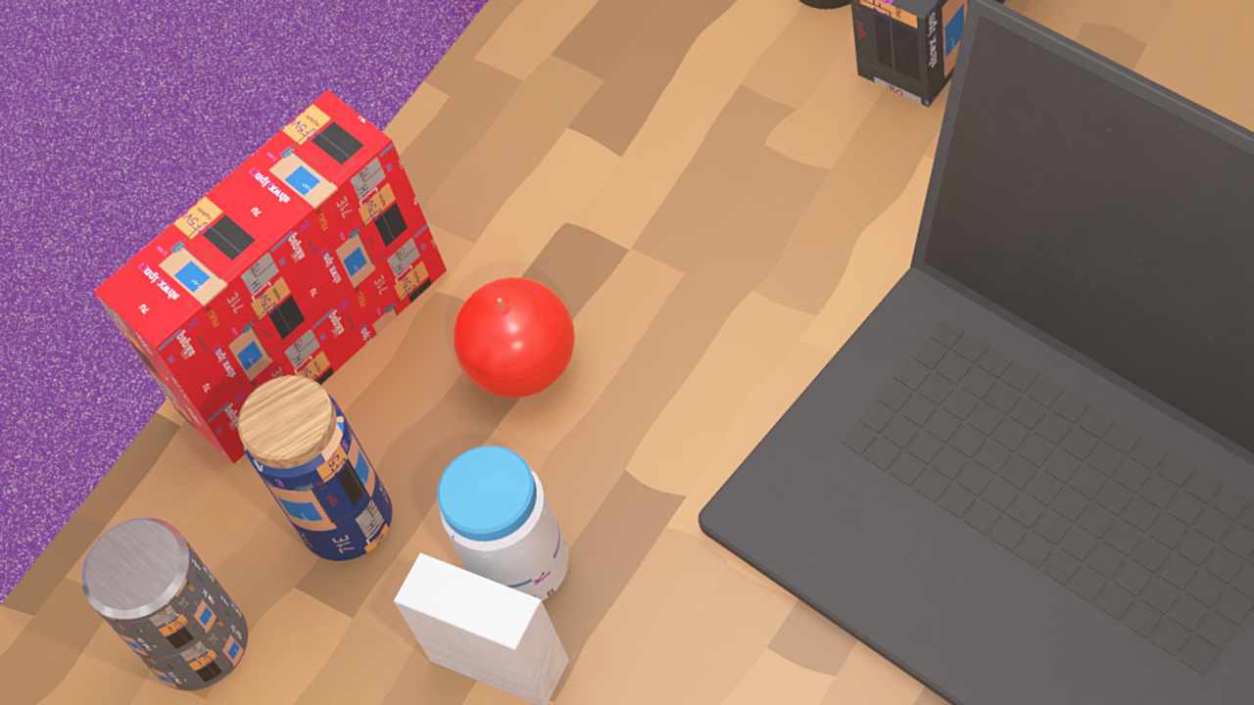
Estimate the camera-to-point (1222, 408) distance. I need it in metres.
1.26 meters
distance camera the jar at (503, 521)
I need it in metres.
1.22 meters
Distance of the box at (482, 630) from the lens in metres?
1.20 meters
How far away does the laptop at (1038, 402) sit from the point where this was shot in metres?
1.31 meters
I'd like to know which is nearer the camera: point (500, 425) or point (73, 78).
Point (500, 425)
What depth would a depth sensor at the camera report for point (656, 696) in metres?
1.27 meters
